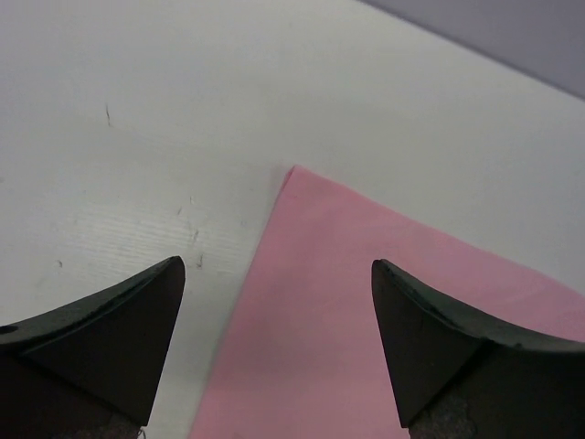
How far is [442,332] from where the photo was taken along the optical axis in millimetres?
79

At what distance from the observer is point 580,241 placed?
0.378 metres

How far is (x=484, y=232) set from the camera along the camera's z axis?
0.348 meters

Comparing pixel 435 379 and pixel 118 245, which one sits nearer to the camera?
pixel 435 379

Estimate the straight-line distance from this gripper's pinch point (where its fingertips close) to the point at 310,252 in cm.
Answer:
15.2

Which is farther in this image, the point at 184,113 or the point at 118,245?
the point at 184,113

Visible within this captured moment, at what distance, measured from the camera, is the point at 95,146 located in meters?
0.267

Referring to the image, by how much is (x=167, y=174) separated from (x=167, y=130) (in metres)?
0.035

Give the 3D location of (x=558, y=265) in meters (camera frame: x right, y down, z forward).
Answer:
(0.275, 0.043, 0.366)

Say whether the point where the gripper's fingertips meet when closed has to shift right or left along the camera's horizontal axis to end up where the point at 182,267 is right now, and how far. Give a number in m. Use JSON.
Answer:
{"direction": "left", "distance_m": 0.039}

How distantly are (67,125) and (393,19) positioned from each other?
309 millimetres

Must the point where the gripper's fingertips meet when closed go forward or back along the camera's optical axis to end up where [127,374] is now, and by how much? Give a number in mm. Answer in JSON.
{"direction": "back", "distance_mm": 52}

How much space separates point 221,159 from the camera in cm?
29.0

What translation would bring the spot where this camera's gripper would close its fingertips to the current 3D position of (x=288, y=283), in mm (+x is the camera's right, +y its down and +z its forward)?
(3, 31, 142)

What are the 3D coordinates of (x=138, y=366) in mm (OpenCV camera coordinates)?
(-44, 42, 104)

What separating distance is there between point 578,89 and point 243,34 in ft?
1.227

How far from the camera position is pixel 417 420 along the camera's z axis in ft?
0.313

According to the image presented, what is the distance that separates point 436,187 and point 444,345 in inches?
11.34

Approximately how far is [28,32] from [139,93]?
0.287ft

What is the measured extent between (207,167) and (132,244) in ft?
0.269

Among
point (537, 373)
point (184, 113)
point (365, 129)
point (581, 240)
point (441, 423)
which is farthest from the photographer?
point (581, 240)

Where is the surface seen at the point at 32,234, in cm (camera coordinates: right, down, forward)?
(-18.1, 0.8, 24.9)

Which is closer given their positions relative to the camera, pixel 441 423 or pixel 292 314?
pixel 441 423

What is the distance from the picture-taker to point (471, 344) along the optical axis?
6.7 centimetres

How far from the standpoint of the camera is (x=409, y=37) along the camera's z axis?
354mm

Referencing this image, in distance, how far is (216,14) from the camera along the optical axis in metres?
0.304

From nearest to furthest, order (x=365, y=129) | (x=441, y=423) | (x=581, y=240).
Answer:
(x=441, y=423), (x=365, y=129), (x=581, y=240)
